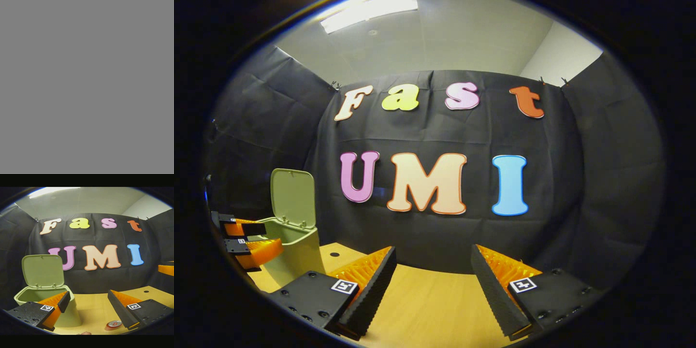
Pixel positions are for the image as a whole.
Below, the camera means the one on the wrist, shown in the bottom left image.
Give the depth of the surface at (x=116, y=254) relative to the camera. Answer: 68.7cm
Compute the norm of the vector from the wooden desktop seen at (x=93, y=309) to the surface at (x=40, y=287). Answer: 42.2cm
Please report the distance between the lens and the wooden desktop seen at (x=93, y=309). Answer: 46.9cm
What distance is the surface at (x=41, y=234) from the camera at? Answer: 80.2cm
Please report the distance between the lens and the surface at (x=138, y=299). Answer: 8.3cm
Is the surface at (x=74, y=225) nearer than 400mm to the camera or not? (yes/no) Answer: no
